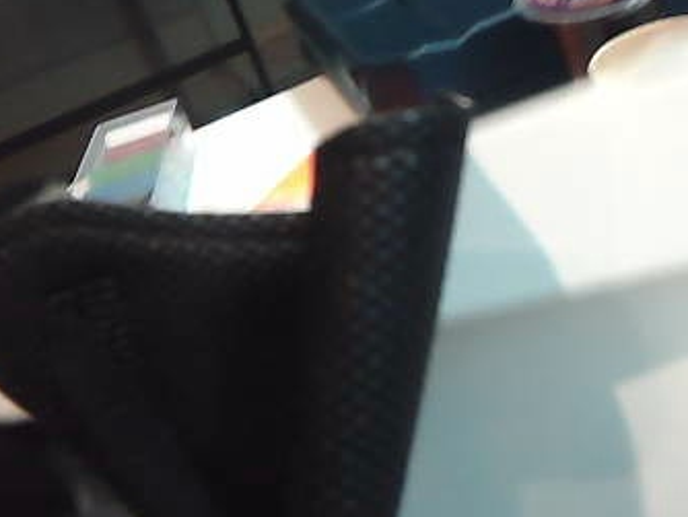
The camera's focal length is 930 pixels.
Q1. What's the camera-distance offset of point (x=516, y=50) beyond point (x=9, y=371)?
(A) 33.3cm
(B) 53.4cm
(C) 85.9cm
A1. (B) 53.4cm

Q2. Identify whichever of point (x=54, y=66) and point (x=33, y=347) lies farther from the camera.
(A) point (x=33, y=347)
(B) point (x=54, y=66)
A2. (B) point (x=54, y=66)

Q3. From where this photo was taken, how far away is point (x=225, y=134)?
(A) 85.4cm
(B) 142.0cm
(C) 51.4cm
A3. (A) 85.4cm

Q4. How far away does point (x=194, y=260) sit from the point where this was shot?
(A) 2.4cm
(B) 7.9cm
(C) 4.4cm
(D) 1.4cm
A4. (B) 7.9cm

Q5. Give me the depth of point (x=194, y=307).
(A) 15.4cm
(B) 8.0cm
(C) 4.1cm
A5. (B) 8.0cm

